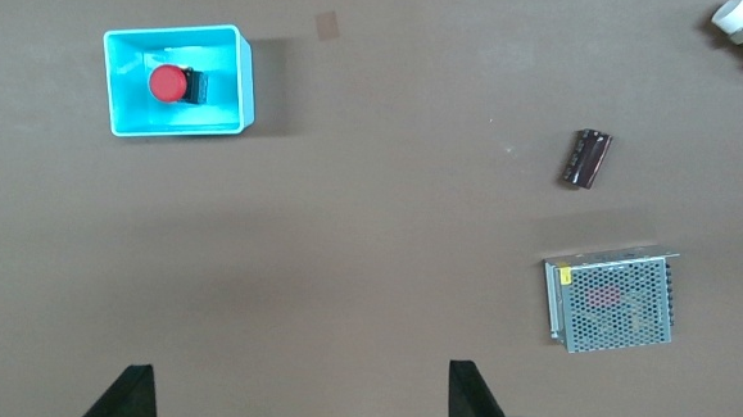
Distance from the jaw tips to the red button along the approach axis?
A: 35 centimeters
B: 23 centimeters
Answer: A
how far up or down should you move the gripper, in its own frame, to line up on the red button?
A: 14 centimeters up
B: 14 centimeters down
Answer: A
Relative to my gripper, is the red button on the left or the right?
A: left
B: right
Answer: A
